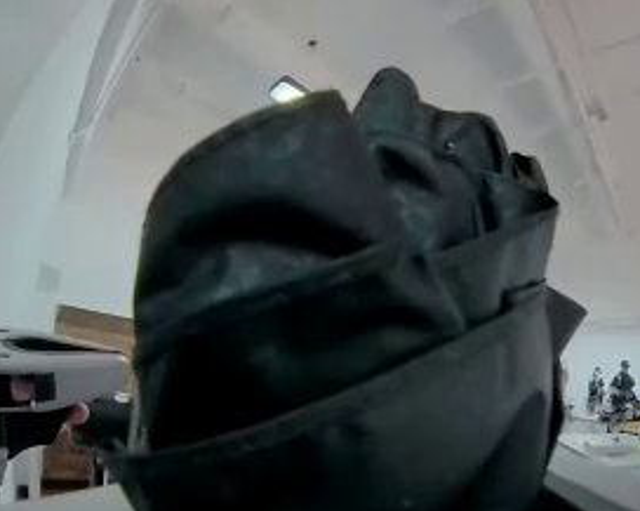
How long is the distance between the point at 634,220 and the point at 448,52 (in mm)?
3466

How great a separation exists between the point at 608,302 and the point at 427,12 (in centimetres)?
411.0

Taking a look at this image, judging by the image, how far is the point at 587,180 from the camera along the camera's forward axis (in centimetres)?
287.8

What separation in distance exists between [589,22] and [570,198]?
2311mm

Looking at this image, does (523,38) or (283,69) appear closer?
(523,38)

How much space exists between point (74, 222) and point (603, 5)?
3847 millimetres

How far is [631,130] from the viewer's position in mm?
2179

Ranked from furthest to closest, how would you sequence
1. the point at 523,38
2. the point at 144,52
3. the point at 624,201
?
1. the point at 624,201
2. the point at 144,52
3. the point at 523,38

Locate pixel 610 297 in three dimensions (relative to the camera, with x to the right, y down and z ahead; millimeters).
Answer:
(3683, 534, 3575)

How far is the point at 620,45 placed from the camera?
1.206 m

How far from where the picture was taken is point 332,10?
76.14 inches

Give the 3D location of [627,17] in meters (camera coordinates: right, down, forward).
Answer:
(1.729, -1.482, 1.397)

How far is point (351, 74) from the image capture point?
2.411 meters

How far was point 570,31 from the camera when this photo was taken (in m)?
1.618

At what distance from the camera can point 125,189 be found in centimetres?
279.6

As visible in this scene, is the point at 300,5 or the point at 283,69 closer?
the point at 300,5

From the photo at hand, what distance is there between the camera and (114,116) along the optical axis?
2630 mm
